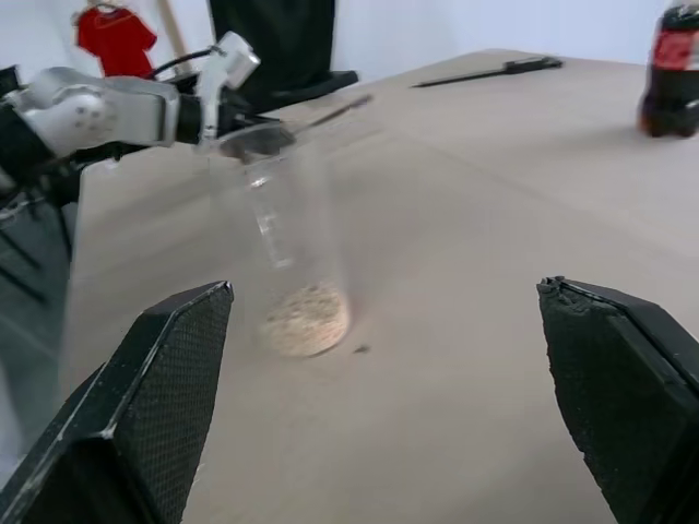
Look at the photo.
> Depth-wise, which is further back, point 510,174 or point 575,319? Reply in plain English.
It would be point 510,174.
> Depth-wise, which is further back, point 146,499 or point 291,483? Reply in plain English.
It would be point 291,483.
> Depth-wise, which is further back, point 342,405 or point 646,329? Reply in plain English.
It would be point 342,405.
